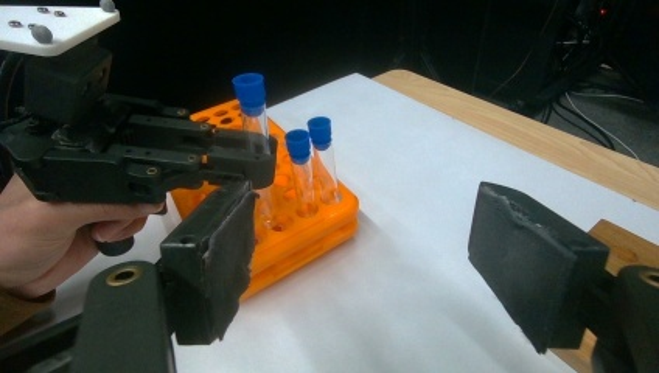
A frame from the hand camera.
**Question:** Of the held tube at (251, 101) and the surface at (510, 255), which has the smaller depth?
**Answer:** the surface at (510, 255)

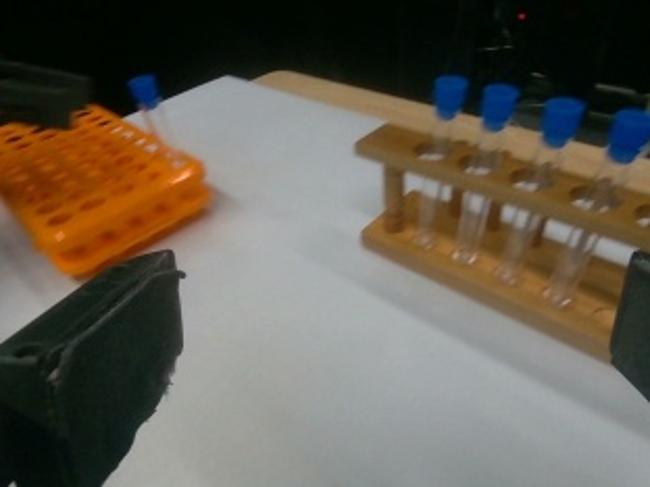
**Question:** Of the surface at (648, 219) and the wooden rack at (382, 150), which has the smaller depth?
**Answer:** the surface at (648, 219)

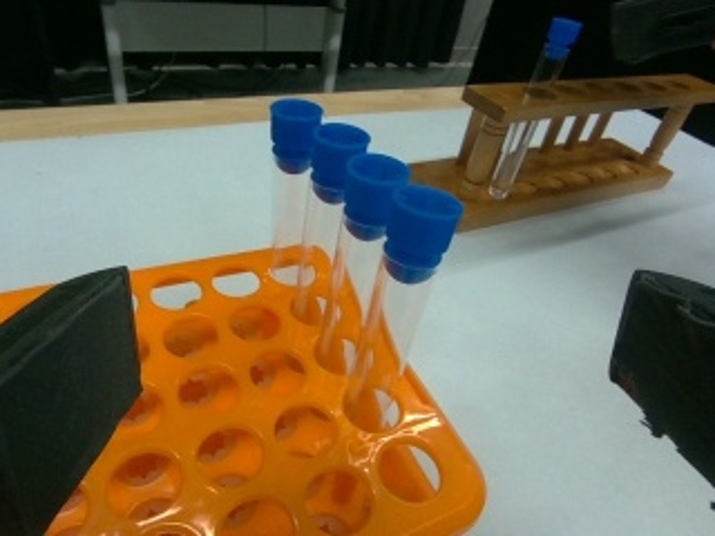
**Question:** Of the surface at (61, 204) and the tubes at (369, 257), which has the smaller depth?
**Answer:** the tubes at (369, 257)

